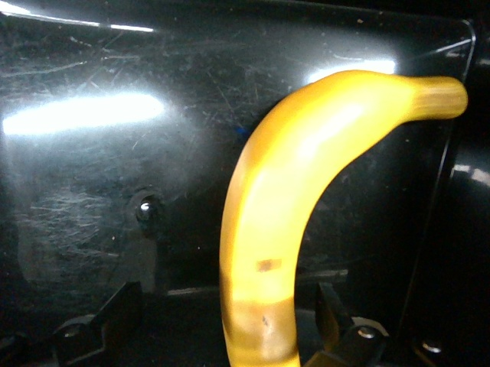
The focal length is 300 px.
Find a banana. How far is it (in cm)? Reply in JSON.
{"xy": [283, 221], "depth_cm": 11.9}
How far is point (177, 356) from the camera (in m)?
0.18
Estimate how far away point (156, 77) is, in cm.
14.6
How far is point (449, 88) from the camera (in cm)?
12.9
